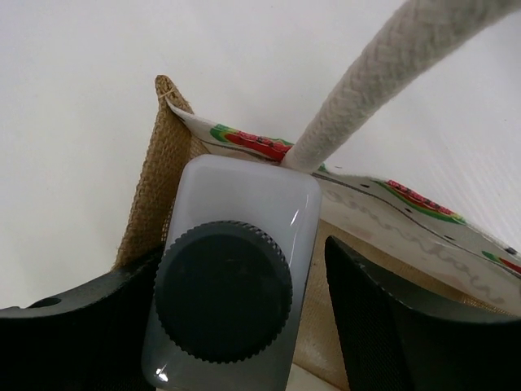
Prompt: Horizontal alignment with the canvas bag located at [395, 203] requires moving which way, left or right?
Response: right

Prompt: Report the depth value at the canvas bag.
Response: 12.5 centimeters

